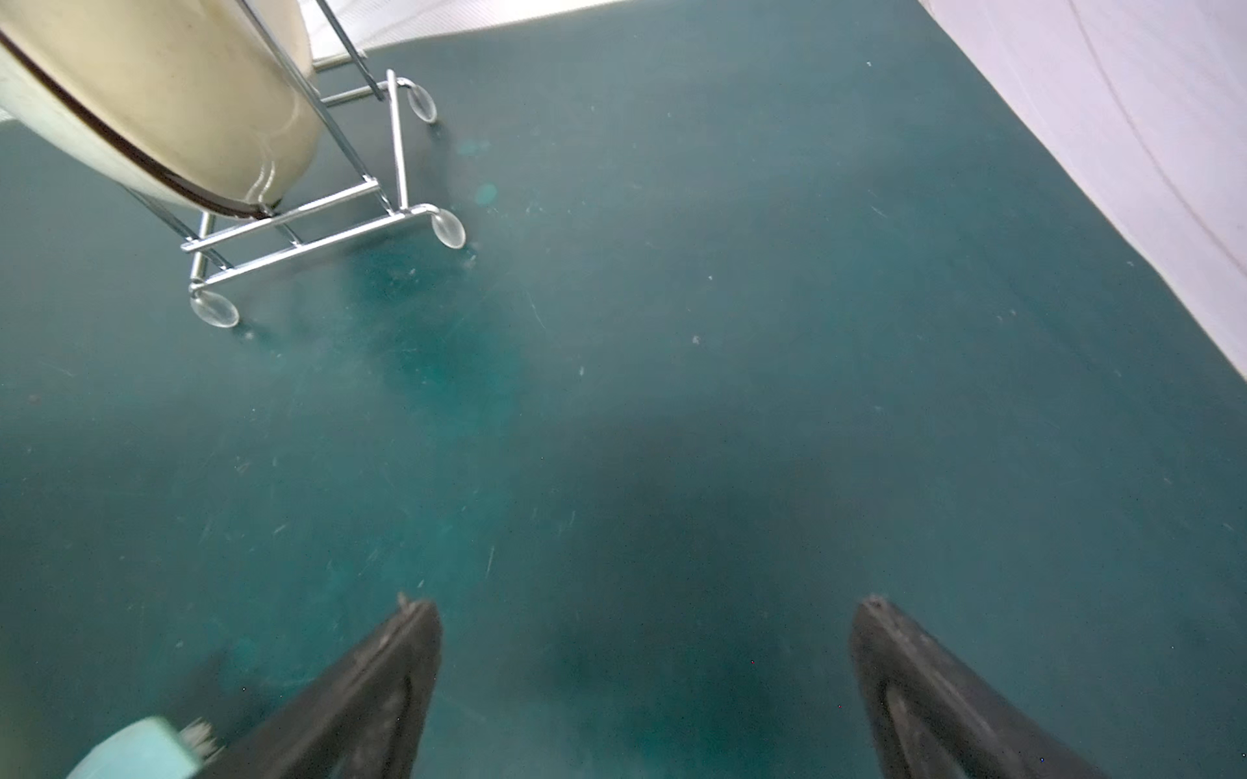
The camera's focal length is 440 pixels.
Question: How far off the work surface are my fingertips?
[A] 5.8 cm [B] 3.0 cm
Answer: [A] 5.8 cm

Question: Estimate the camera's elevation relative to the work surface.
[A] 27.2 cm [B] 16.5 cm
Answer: [B] 16.5 cm

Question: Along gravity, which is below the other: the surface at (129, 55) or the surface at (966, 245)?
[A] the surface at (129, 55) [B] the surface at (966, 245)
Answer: [B] the surface at (966, 245)

